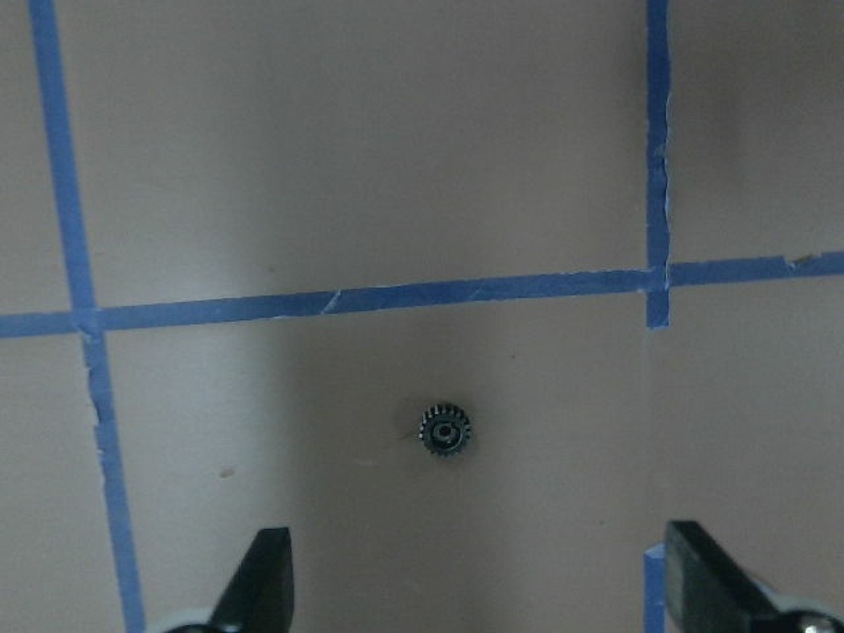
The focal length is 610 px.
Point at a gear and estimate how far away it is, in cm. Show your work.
Location: (446, 427)
Edge pixels: (445, 404), (445, 455)
Apparent size = 455 − 404 = 51 px
Actual size ≈ 2.2 cm
Distance = focal length × actual size ÷ apparent size = 610 × 2.2 ÷ 51 = 26.3 cm
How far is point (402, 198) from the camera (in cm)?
25.4
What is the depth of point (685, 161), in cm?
25.3
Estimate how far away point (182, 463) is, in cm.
27.1
